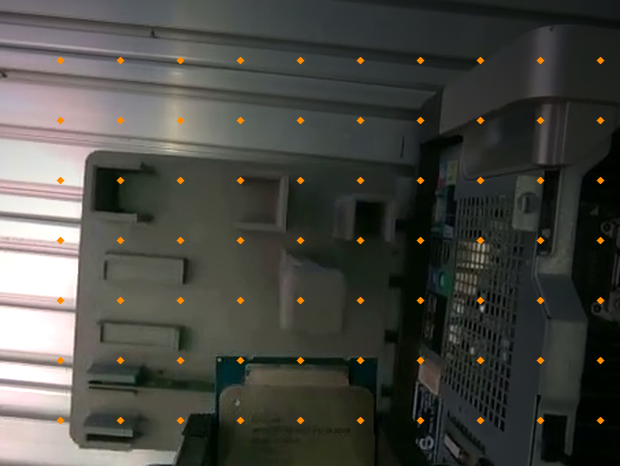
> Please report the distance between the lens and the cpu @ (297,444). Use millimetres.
149mm.
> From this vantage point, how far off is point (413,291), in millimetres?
381mm.
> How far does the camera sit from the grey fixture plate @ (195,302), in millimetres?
372mm.
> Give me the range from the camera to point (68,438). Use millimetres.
374mm.
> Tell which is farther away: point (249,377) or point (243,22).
Point (243,22).
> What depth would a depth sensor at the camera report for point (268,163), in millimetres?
379mm.
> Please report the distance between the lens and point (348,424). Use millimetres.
151mm.
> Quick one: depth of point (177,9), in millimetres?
372mm.
